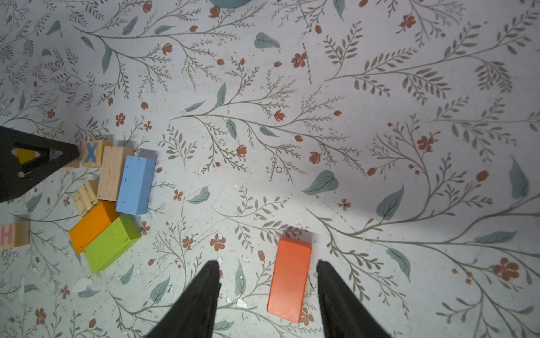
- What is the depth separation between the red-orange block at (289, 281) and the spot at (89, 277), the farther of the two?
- around 6.3 cm
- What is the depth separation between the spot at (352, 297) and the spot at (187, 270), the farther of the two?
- around 13.3 cm
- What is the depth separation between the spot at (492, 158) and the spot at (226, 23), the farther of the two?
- around 7.2 cm
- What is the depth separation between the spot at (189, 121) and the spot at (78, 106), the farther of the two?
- around 4.2 cm
